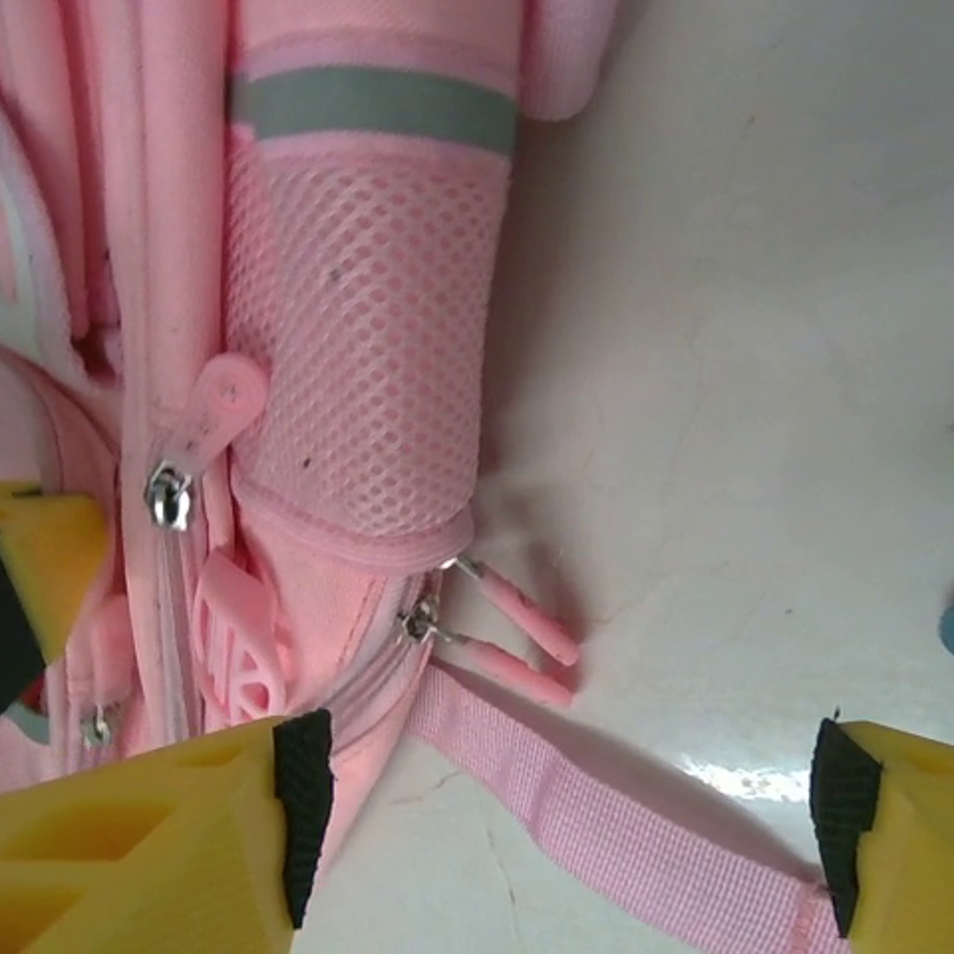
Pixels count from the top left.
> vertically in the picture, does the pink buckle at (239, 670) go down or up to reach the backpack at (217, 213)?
Up.
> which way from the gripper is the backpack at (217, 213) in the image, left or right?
Left.
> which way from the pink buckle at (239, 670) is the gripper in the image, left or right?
Right.
